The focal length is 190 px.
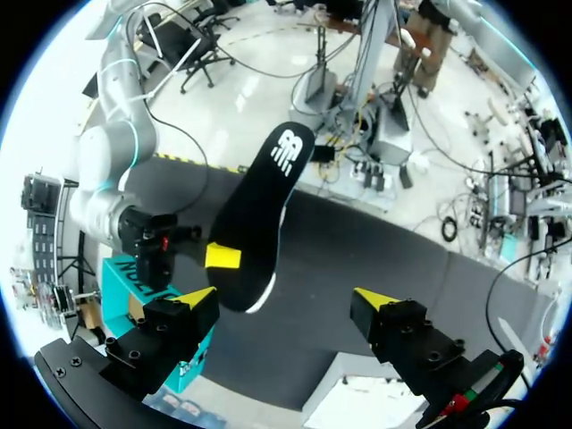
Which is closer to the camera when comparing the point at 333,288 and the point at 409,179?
the point at 333,288

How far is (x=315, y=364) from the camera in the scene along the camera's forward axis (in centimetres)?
41.9

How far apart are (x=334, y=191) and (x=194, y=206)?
839 mm

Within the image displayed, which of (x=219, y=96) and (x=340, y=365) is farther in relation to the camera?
(x=219, y=96)

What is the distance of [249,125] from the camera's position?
1356 millimetres

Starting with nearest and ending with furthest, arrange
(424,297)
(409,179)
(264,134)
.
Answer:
(424,297)
(409,179)
(264,134)

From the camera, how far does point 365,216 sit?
0.448 m

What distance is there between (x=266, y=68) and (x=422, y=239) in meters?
1.926

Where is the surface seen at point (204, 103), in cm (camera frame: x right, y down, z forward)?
(-80.4, -113.3, 145.9)

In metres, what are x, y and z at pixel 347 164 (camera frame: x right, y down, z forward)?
(0.379, -0.348, 1.107)

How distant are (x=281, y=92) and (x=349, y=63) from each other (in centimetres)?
84.1

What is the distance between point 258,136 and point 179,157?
2.485 feet

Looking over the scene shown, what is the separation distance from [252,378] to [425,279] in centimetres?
60.4

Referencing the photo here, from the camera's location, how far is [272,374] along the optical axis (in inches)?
16.96

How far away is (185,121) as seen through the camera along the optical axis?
57.69 inches

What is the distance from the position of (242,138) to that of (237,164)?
9.09 inches

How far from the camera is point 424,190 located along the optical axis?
1124 millimetres

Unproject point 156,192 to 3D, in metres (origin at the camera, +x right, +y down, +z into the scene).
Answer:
(-0.452, -0.094, 0.540)

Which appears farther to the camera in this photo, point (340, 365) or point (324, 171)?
point (324, 171)

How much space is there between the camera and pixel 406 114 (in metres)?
0.813

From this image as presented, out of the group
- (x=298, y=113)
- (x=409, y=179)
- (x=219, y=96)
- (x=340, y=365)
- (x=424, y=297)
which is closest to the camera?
(x=340, y=365)

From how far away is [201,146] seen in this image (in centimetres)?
140.3

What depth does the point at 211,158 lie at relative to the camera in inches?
54.16
